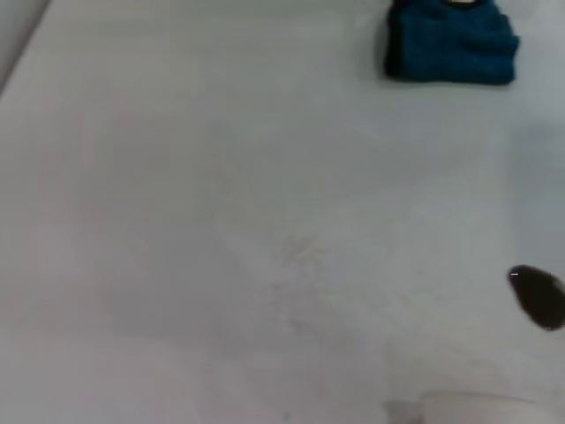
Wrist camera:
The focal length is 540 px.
From the viewpoint of this photo, the blue rag at (451, 42) is 484 millimetres away.
The spot at pixel (343, 42) lies at roughly 501 millimetres from the camera.
The spot at pixel (326, 260) appears at a camera distance of 389 millimetres.
Checking the spot at pixel (59, 36) against the spot at pixel (45, 333), the one with less depth is the spot at pixel (45, 333).
The spot at pixel (342, 320) sits 365 millimetres from the camera.
The distance between the lens and the spot at pixel (351, 201) is 413 millimetres.
